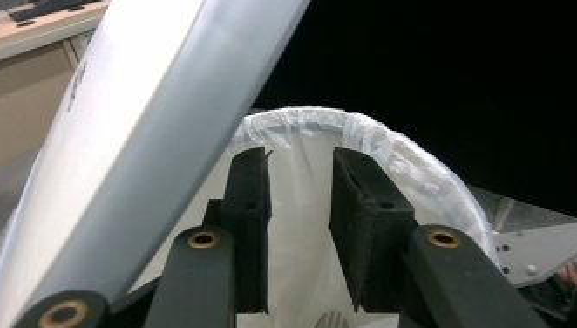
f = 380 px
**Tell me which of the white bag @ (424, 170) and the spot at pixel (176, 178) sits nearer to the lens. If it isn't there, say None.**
spot at pixel (176, 178)

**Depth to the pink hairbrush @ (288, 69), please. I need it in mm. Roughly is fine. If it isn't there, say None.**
None

